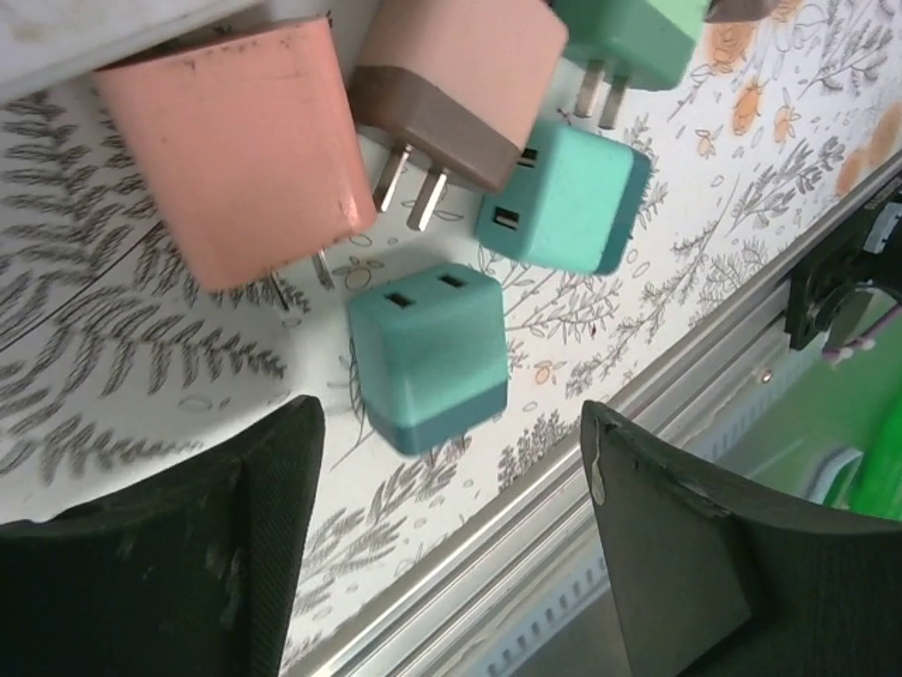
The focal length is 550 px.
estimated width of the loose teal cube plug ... 46 millimetres.
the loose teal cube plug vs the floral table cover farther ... The loose teal cube plug.
